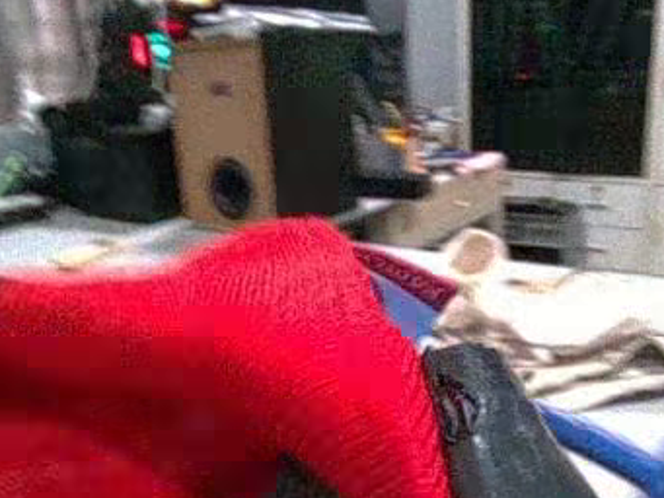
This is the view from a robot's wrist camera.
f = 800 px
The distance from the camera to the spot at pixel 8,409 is 4.7 inches.
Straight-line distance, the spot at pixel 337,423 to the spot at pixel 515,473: 0.6 inches.
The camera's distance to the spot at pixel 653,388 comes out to 27.8 inches.
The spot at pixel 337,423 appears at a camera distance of 2.6 inches.
